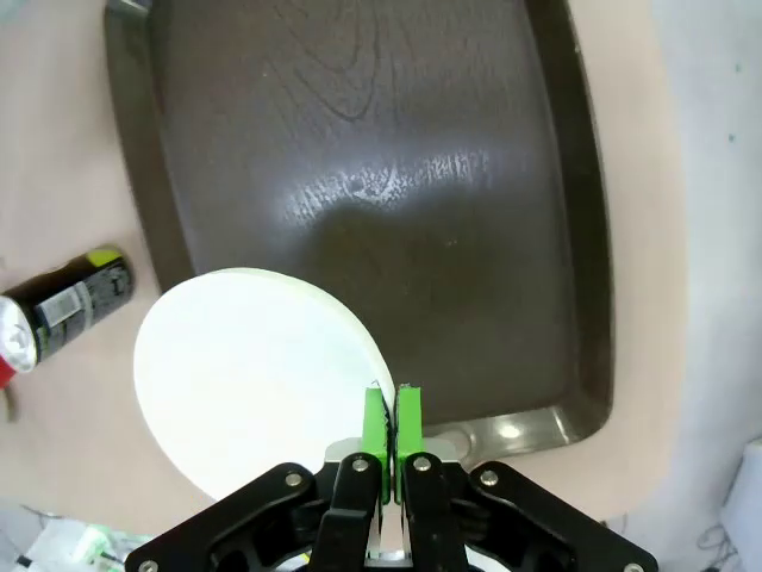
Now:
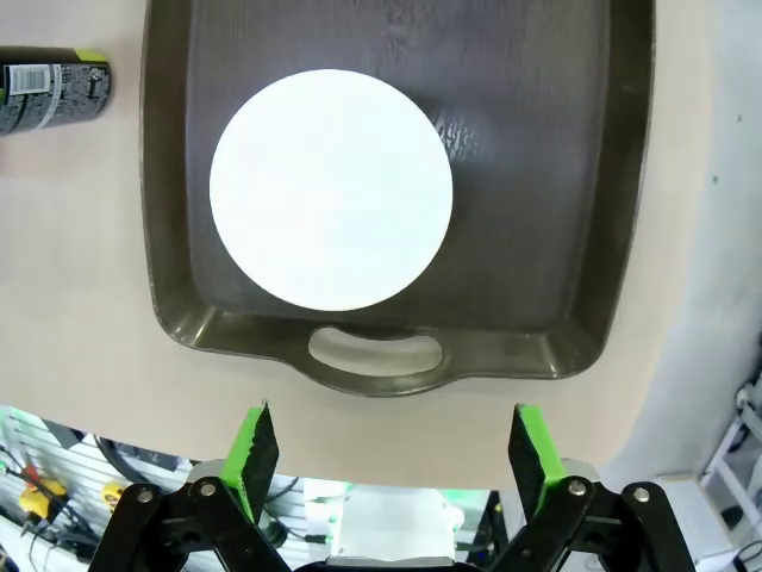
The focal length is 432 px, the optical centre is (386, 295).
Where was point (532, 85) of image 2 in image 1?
[488, 195]
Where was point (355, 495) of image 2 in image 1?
hidden
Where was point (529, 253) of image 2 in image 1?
[525, 343]
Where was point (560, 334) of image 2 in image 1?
[572, 401]
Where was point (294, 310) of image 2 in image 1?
hidden
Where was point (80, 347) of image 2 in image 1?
[168, 479]
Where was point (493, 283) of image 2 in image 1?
[499, 375]
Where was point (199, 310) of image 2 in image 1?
hidden
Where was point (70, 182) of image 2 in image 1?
[124, 355]
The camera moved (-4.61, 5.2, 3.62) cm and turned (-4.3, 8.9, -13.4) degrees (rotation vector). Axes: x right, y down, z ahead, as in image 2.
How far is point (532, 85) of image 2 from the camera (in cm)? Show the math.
Match in image 1: (488, 195)
Lens distortion: too large to triangulate
Depth by eye ≈ 21.5 cm
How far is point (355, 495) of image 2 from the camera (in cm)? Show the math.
Match in image 1: hidden, so can't triangulate
Depth by eye ≈ 51.0 cm
